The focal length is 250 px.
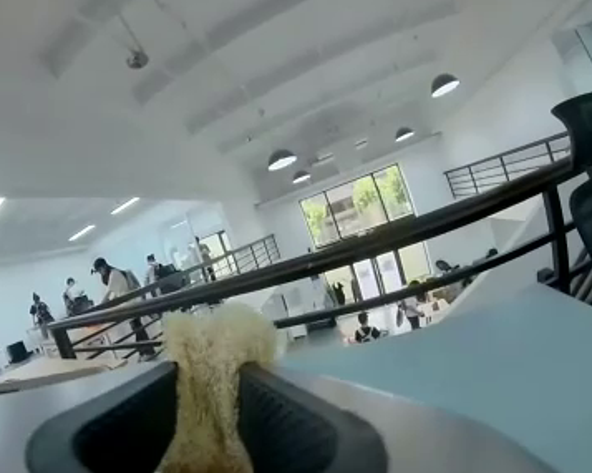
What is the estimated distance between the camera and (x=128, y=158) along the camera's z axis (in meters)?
2.627

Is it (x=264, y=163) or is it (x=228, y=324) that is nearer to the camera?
(x=228, y=324)

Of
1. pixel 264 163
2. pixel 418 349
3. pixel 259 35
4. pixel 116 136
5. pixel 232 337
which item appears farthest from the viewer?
pixel 264 163

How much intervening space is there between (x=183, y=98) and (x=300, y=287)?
18.855ft

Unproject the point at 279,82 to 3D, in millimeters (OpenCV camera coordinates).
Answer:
(-143, -2676, 3974)

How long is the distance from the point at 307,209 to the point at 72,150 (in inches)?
228.70

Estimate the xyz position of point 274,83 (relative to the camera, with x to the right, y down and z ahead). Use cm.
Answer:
(-23.3, -266.6, 399.1)

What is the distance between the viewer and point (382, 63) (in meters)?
4.468

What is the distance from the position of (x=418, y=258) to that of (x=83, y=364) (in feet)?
23.309

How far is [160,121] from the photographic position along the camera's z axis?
3492mm

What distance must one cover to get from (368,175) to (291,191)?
2134 millimetres

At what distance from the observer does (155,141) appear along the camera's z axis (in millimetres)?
3310

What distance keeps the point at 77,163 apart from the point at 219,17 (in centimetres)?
245.2

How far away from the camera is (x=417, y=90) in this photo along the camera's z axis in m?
5.485

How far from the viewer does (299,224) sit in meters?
6.954

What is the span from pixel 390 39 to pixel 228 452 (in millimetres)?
5380

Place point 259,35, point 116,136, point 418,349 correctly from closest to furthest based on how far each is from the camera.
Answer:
point 418,349 < point 116,136 < point 259,35

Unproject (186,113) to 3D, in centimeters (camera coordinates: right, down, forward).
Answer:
(-183.3, -225.0, 383.5)

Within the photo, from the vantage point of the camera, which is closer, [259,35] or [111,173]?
[111,173]

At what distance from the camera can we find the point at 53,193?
1.510 metres

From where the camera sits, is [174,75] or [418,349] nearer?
[418,349]

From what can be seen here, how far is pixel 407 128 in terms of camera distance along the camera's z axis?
240.42 inches

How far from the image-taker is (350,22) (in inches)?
128.59
